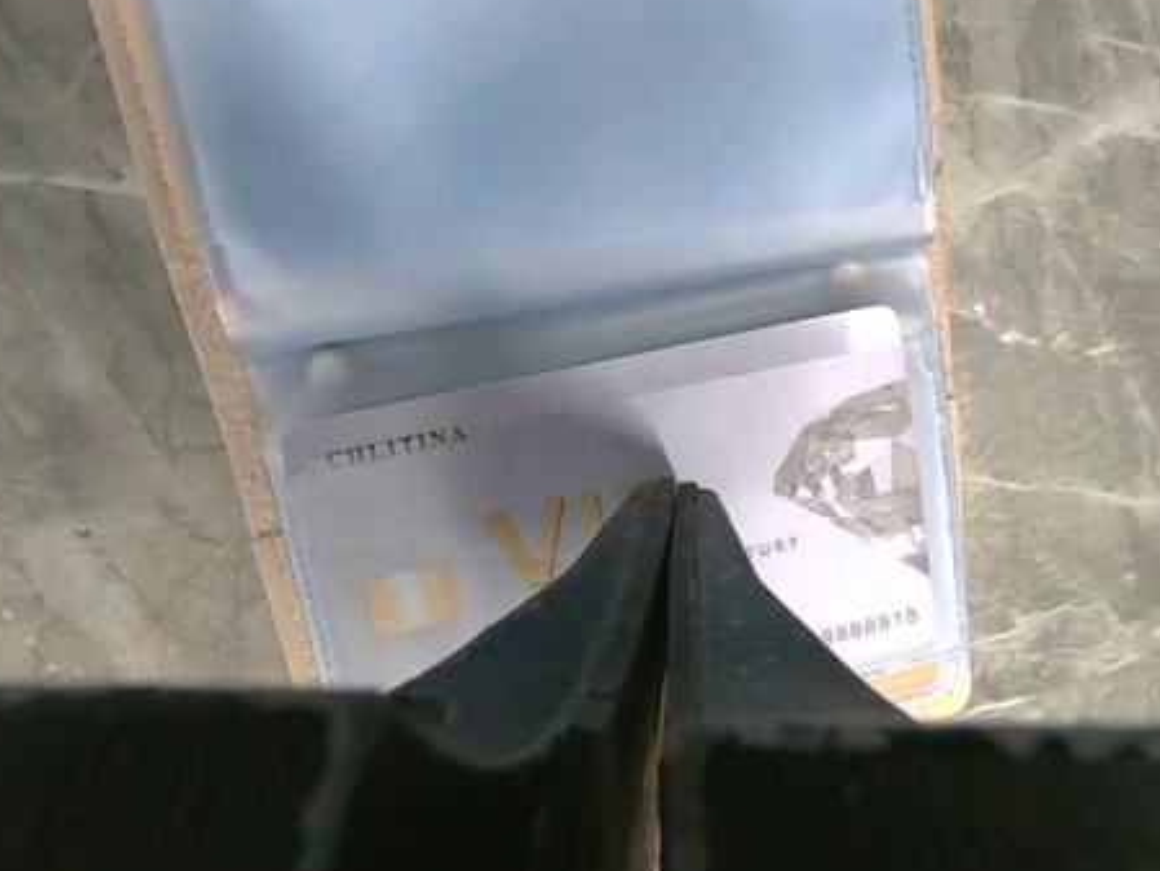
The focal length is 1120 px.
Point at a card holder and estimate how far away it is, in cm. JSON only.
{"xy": [530, 9], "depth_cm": 13.8}
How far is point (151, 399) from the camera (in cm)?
14.8
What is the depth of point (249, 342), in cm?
14.2
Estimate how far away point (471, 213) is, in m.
0.143
